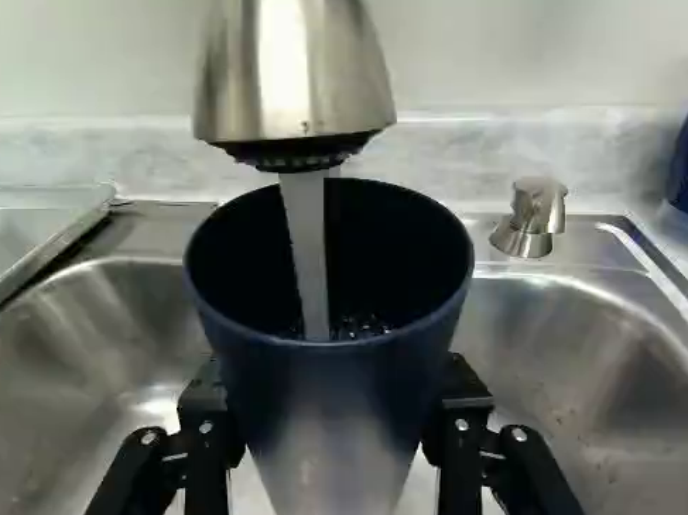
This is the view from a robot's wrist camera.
The distance from the camera to the soap pump at <531, 219> is 29.3 centimeters.
Of the spot at <117, 277> and the faucet at <294, 57>, the shallower in depth is the faucet at <294, 57>.
The spot at <236, 212> sits deeper in the scene than the dark blue cup at <332, 423>, by 3.1 centimeters.
